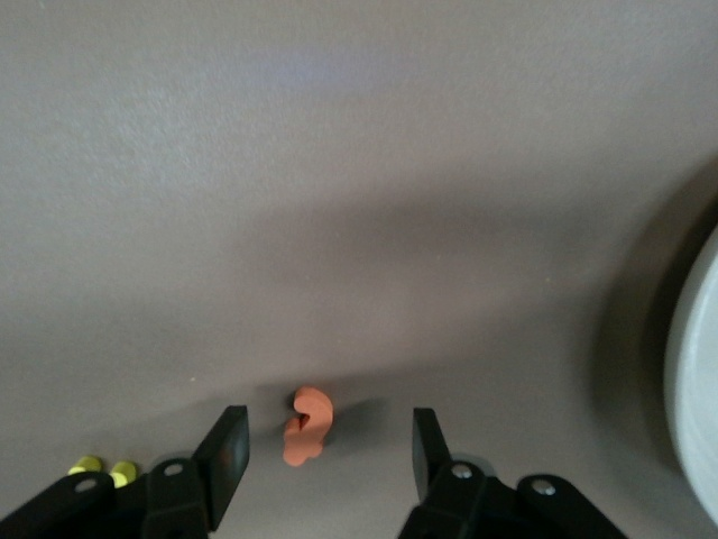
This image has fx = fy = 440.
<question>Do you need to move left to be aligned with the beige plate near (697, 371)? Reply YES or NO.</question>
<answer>NO</answer>
